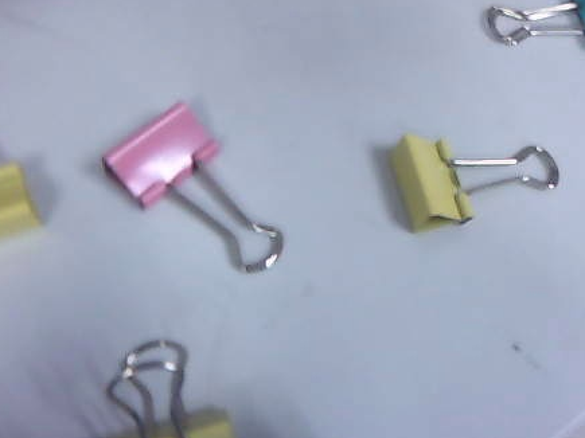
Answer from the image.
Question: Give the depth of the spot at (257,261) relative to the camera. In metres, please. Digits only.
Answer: 0.151

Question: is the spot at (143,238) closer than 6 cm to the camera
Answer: no

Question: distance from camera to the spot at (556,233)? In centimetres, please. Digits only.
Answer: 16.1

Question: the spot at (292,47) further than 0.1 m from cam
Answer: yes

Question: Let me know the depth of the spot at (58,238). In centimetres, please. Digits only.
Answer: 15.0

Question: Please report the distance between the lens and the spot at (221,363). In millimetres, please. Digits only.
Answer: 140

